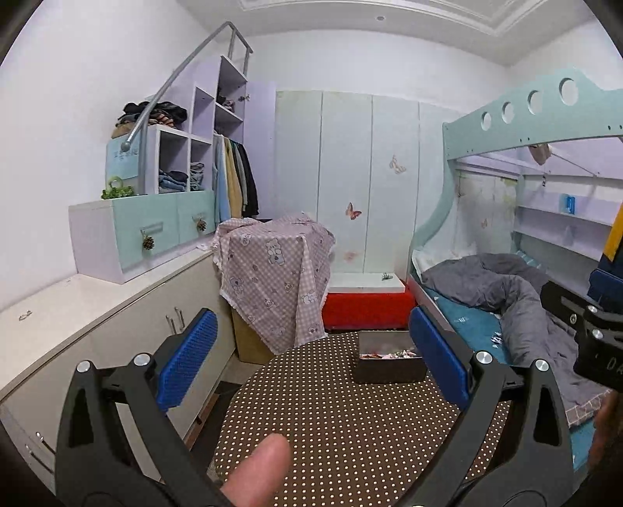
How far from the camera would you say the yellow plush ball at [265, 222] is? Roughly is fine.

This image doesn't seem to have a yellow plush ball in it.

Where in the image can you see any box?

[389, 363]

